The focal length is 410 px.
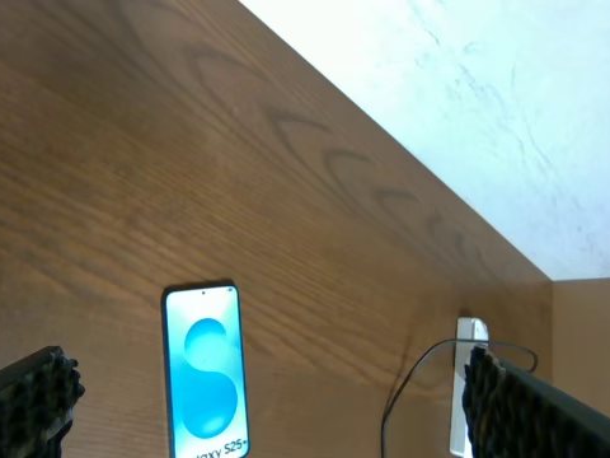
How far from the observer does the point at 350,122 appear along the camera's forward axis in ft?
1.831

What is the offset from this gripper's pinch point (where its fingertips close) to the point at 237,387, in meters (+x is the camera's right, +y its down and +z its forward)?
(-0.055, 0.110, 0.277)

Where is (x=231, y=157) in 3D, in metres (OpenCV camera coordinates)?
(-0.075, -0.073, 0.414)

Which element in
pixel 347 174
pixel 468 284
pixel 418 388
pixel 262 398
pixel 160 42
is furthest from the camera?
pixel 468 284

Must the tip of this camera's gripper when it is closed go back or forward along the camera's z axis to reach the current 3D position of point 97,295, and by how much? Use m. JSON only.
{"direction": "forward", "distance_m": 0.212}

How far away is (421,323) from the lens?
2.014ft

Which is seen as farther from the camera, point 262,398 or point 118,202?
point 262,398

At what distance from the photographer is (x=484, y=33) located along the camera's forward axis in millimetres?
441

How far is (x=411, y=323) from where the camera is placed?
59.6 cm

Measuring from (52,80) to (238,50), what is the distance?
198 millimetres

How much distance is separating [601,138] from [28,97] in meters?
0.648

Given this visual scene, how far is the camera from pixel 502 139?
0.592 m

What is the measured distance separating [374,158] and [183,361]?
38.0cm

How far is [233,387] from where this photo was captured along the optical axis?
0.370m

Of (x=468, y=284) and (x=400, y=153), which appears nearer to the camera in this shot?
(x=400, y=153)

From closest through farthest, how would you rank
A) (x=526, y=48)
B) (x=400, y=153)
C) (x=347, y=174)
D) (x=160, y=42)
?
(x=160, y=42) → (x=526, y=48) → (x=347, y=174) → (x=400, y=153)

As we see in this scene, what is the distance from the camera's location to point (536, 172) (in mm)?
648

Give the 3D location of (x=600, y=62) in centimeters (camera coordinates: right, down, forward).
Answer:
(31.0, -17.5, 45.5)

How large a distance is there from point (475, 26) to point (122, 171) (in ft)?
1.237

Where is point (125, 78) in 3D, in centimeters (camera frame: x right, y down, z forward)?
(-15.6, -13.0, 34.5)

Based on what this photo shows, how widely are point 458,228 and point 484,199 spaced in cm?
7.5

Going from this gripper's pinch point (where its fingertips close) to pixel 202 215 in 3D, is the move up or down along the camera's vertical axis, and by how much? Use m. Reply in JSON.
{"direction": "up", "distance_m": 0.046}

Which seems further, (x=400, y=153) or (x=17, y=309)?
(x=400, y=153)

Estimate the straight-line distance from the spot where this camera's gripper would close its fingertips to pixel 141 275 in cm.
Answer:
27.1

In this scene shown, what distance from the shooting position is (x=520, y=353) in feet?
2.765

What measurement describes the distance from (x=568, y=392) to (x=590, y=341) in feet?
0.392

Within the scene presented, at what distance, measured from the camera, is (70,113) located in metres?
0.310
